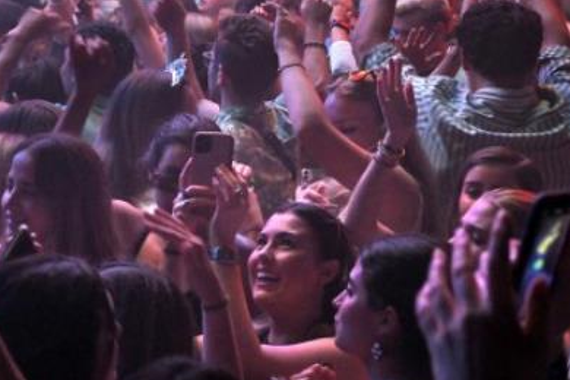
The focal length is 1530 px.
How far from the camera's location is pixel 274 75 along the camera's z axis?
18.1 feet

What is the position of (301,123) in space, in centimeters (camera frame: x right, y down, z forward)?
(5, -21, 491)

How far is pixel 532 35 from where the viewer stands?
504cm

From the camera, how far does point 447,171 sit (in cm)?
502

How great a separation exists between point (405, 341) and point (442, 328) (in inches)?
50.9

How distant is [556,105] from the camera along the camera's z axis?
514 cm

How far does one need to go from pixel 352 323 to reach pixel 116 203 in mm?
1293

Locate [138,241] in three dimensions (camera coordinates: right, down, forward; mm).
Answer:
(-439, 155, 4558)

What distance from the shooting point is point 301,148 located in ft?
17.1

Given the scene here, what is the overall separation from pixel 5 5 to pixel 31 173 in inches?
189

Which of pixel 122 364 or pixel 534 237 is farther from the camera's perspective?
pixel 122 364

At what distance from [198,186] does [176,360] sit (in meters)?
1.55

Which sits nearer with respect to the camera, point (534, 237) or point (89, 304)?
point (534, 237)

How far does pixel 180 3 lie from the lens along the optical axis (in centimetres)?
632

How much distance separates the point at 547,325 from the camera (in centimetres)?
220

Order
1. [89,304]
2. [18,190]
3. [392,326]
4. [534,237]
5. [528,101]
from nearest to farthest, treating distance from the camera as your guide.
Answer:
[534,237], [89,304], [392,326], [18,190], [528,101]

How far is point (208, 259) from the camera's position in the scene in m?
3.44

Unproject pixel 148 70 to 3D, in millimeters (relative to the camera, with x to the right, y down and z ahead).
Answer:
(-501, -437, 5586)

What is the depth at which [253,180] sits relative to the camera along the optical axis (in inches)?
203

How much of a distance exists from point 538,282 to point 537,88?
3046 mm

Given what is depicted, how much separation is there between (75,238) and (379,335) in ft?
3.68

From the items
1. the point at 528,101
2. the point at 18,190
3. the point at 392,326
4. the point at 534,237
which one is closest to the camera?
the point at 534,237
